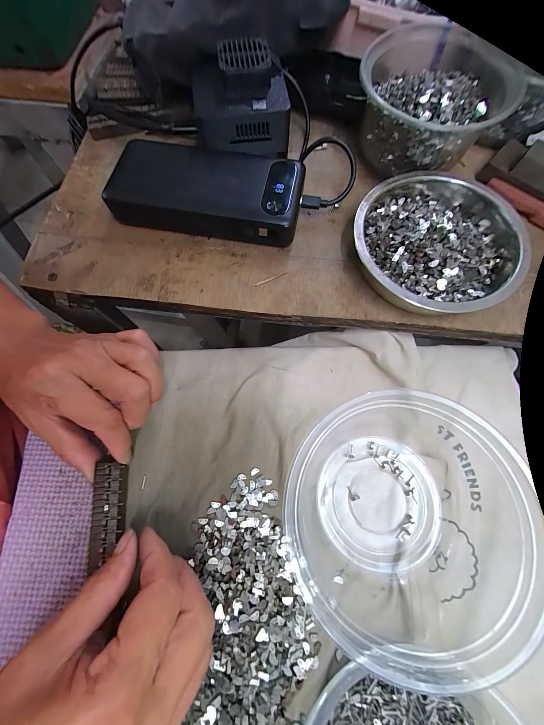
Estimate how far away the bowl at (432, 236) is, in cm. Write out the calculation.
Endpoints: (353, 241), (530, 241)
Real span ≈ 13.5 cm
Span in the image = 530 - 353 = 177 px
Focal length ≈ 270 px
Distance from the camera = focal length · real span / span in the image = 270 · 13.5 / 177 = 20.6 cm
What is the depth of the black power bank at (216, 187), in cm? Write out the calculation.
Endpoints: (107, 181), (300, 207)
Real span ≈ 16.4 cm
Span in the image = √((300 - 107)² + (207 - 181)²) = 195 px
Distance from the camera = focal length · real span / span in the image = 270 · 16.4 / 195 = 22.7 cm
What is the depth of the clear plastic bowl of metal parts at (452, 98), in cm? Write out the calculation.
Endpoints: (360, 84), (526, 84)
Real span ≈ 13.6 cm
Span in the image = 526 - 360 = 166 px
Distance from the camera = focal length · real span / span in the image = 270 · 13.6 / 166 = 22.1 cm
